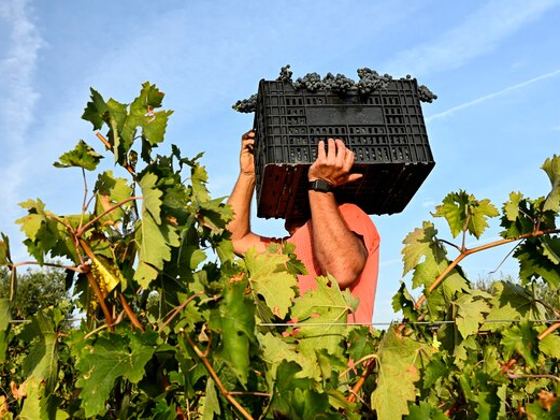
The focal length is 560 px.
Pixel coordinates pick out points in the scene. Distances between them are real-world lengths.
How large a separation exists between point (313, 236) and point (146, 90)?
1929 mm

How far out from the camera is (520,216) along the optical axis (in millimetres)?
2032

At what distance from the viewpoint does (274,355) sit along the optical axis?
1475mm

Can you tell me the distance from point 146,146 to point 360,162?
178 centimetres

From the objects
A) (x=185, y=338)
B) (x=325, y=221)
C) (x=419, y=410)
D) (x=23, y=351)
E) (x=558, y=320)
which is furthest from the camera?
(x=23, y=351)

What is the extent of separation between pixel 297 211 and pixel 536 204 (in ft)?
6.60

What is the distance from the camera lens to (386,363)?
5.31ft

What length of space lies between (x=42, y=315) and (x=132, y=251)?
0.98ft

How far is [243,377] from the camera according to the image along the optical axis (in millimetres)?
1110

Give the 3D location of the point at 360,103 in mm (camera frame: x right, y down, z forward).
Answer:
(476, -630, 3354)

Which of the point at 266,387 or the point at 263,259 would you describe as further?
the point at 263,259

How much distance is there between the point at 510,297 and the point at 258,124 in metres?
1.94

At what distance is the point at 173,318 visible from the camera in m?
1.49

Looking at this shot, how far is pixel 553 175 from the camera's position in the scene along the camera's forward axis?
2.02 metres

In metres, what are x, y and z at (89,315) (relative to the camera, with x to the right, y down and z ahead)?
(-0.55, 0.31, 1.62)

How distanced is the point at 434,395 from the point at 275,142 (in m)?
1.60

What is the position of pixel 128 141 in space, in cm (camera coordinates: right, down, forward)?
(-42, -19, 157)

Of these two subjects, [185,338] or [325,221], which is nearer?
[185,338]

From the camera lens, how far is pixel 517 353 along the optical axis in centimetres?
182

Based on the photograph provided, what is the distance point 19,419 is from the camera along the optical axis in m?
1.79

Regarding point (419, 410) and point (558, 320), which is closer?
point (419, 410)

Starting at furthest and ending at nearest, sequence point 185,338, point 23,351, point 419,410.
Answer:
point 23,351 → point 419,410 → point 185,338

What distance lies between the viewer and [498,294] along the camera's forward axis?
86.6 inches
